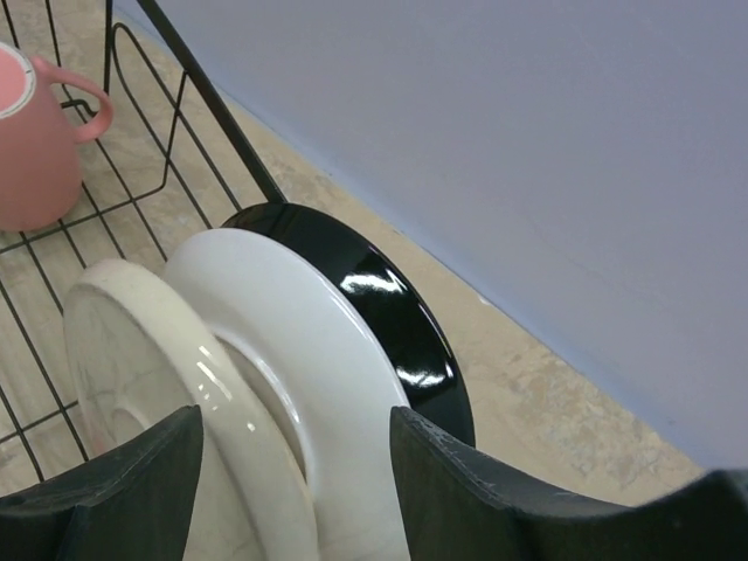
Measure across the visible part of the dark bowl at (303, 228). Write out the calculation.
Actual size ≈ 13.2 cm
Edges: (265, 203), (468, 399)
Size in pixels = √((468 − 265)² + (399 − 203)²) = 282 px
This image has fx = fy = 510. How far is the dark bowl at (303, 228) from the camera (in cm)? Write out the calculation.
Distance from the camera = focal length × actual size ÷ size in pixels = 510 × 13.2 ÷ 282 = 23.9 cm
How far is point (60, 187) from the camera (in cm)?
33.1
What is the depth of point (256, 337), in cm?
21.4
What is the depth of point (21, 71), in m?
0.27
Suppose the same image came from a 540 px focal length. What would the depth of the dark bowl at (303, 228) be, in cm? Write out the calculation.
Distance from the camera = focal length × actual size ÷ size in pixels = 540 × 13.2 ÷ 282 = 25.3 cm
